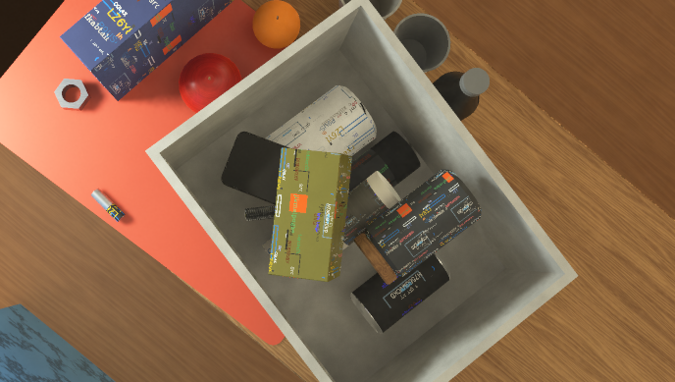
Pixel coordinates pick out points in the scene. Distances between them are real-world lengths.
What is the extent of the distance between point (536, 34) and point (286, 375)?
92.1 cm

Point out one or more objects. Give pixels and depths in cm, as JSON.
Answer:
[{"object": "cup", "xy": [424, 39], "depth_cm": 115.6}, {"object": "battery", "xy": [108, 204], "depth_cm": 109.9}, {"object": "box", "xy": [310, 214], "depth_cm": 90.6}, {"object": "can", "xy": [399, 294], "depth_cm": 107.9}]

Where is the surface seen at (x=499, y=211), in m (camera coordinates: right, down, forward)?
(0.194, 0.025, 1.007)

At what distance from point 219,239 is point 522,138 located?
0.49 meters

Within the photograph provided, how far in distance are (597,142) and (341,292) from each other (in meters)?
0.96

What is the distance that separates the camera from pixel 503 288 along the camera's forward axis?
3.528 ft

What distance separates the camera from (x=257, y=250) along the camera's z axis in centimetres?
112.8

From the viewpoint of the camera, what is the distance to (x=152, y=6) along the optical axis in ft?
3.07

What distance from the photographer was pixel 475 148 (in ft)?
3.11

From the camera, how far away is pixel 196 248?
3.683 feet

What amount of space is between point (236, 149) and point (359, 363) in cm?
33.3

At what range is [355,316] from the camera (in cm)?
113.7

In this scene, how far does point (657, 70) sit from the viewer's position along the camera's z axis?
1899mm

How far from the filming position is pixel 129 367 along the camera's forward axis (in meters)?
1.73

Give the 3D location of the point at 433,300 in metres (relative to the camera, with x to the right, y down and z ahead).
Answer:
(0.130, 0.150, 1.150)
